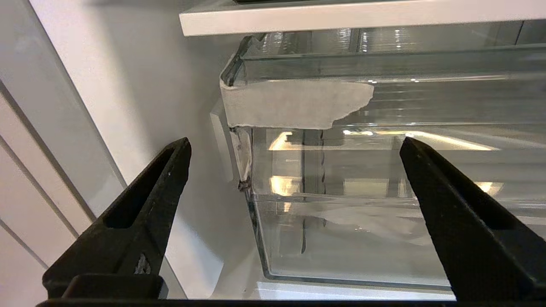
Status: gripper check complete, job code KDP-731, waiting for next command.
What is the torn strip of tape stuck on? The tape is stuck on the upper left corner of the clear bin.
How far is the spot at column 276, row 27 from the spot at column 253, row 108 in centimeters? 3 centimetres
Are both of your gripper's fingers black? Yes, both of the gripper's fingers are black.
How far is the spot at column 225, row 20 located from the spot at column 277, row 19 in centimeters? 2 centimetres
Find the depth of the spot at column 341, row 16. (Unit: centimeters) 9 centimetres
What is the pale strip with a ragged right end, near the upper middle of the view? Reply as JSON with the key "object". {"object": "piece of tape"}
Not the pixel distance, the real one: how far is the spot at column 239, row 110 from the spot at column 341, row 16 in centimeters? 5 centimetres
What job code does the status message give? KDP-731
